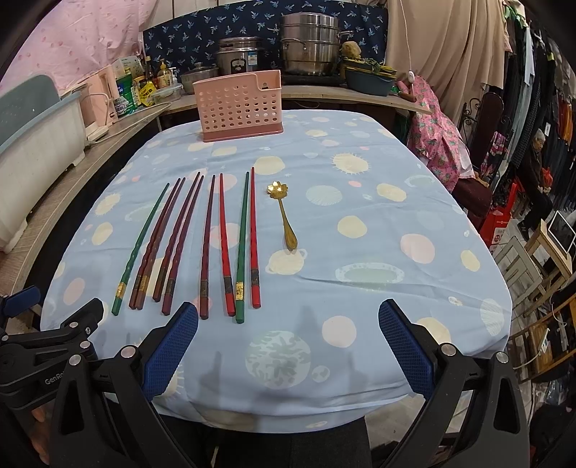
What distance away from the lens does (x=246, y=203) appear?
0.29 metres

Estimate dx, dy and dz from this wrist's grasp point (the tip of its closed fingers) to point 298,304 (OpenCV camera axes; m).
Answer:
(0.007, 0.019, 0.066)

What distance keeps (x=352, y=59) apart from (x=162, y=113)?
0.80m

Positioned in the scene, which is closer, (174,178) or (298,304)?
(298,304)

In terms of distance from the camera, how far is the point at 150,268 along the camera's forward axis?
0.22 meters

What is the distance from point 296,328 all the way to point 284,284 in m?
0.05

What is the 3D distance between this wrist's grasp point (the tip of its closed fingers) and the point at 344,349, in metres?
0.08

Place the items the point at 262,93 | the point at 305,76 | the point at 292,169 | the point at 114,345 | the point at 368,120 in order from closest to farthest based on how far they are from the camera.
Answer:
the point at 114,345, the point at 292,169, the point at 262,93, the point at 368,120, the point at 305,76

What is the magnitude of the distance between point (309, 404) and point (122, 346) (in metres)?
0.18

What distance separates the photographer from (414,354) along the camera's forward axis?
0.07 metres

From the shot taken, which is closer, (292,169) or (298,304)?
(298,304)

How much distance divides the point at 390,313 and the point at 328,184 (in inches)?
9.79

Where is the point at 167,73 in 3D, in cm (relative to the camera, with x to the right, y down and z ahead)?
(-64.9, -89.5, 79.3)

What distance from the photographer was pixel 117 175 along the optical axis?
0.39m

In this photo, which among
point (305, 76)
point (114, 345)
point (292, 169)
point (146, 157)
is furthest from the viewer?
point (305, 76)

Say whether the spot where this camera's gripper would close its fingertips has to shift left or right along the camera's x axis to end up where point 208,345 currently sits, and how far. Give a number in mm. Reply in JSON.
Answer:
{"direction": "left", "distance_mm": 70}

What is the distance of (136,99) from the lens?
0.67 meters

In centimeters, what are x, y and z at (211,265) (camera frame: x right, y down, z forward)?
(-8.3, 2.5, 22.5)

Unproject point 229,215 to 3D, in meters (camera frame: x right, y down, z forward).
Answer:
(-0.077, -0.034, 0.276)

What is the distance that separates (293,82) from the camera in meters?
0.80

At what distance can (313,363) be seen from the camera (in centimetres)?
15.8

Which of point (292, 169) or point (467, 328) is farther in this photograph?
point (292, 169)

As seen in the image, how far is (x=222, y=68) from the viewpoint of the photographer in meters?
0.78

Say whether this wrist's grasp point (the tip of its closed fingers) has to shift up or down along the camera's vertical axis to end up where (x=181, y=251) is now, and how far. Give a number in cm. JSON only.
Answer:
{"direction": "up", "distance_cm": 2.5}

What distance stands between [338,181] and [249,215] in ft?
0.47

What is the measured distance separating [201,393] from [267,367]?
0.197 feet

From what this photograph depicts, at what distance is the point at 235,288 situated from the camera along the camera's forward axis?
20.6cm
